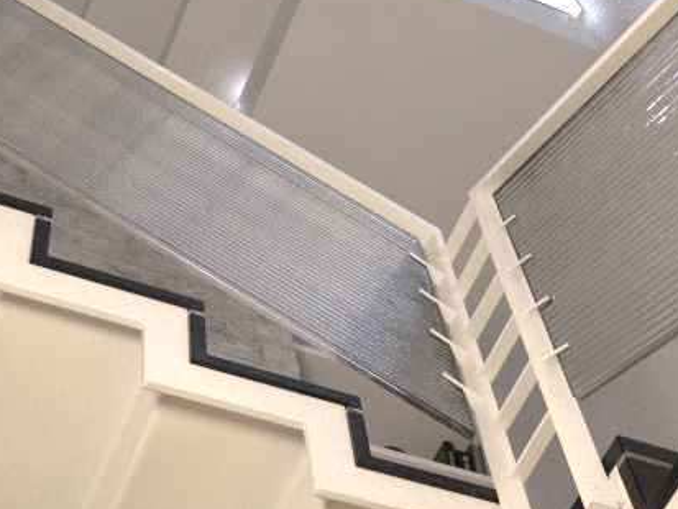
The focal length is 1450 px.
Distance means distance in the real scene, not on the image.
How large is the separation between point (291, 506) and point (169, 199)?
2.19 feet

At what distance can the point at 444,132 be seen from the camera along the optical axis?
5.10 meters

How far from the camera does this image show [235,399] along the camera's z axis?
8.16 ft

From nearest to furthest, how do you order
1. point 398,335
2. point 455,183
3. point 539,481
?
1. point 398,335
2. point 539,481
3. point 455,183

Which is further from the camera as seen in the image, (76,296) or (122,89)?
(122,89)

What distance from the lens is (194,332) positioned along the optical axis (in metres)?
2.59

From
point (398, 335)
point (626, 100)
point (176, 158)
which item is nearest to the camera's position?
point (626, 100)

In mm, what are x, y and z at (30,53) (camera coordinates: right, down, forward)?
(-663, -432, 3182)

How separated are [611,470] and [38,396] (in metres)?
1.07

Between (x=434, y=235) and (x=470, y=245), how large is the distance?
2.15m

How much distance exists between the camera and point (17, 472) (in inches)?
110

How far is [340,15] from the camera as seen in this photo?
15.9 ft

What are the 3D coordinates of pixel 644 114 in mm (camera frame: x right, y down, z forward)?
(518, -238, 2451)

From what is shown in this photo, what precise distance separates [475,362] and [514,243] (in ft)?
0.79

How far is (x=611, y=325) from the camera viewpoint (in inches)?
92.0

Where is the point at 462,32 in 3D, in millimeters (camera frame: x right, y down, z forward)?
(417, -750, 4914)

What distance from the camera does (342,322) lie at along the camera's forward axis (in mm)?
2755

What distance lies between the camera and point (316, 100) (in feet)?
16.4

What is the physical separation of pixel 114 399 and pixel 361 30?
243 cm

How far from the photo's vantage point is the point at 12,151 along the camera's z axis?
110 inches

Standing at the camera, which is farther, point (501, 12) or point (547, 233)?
point (501, 12)

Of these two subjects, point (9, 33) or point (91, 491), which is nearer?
point (91, 491)

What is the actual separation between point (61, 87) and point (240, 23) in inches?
81.8
